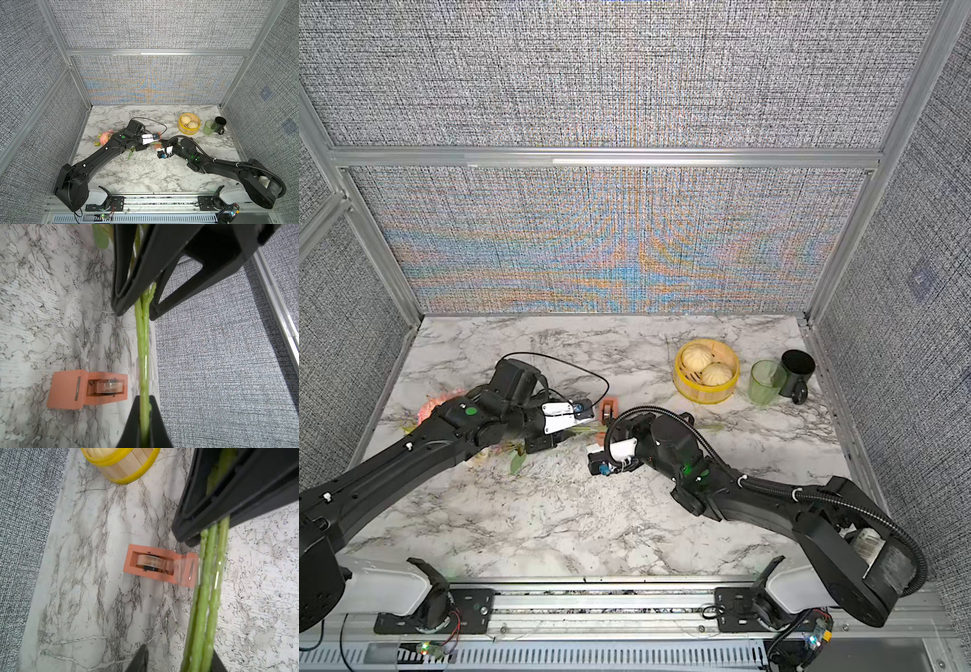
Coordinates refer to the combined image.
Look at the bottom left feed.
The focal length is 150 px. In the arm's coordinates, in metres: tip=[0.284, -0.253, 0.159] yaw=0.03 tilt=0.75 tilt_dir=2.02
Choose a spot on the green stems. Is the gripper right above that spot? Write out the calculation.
Green stems: at (205, 596)
Where the gripper would land: (207, 620)
Gap right in the image ≈ 0.025 m
Gap up in the image ≈ 0.031 m
Image right, in the arm's axes = (cos(yaw), sin(yaw)) = (cos(0.03), sin(0.03)) = (1.000, 0.030)
Image up, in the arm's axes = (-sin(yaw), cos(yaw)) = (-0.030, 1.000)
Move = gap right · image right + gap up · image up = 0.025 · (1.000, 0.030) + 0.031 · (-0.030, 1.000) = (0.024, 0.032) m
Target = tip + move = (0.284, -0.253) + (0.024, 0.032) = (0.308, -0.221) m
Length of the move = √(0.024² + 0.032²) = 0.040 m
Lined up (within 0.02 m)? 0.040 ≥ 0.02, so no
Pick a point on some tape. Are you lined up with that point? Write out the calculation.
Tape: at (153, 561)
Where the gripper would land: (207, 620)
Gap right in the image ≈ -0.062 m
Gap up in the image ≈ 0.079 m
Image right, in the arm's axes = (cos(yaw), sin(yaw)) = (cos(0.03), sin(0.03)) = (1.000, 0.030)
Image up, in the arm's axes = (-sin(yaw), cos(yaw)) = (-0.030, 1.000)
Move = gap right · image right + gap up · image up = -0.062 · (1.000, 0.030) + 0.079 · (-0.030, 1.000) = (-0.064, 0.077) m
Target = tip + move = (0.284, -0.253) + (-0.064, 0.077) = (0.220, -0.176) m
Length of the move = √((-0.064)² + 0.077²) = 0.100 m
Lined up (within 0.02 m)? 0.100 ≥ 0.02, so no
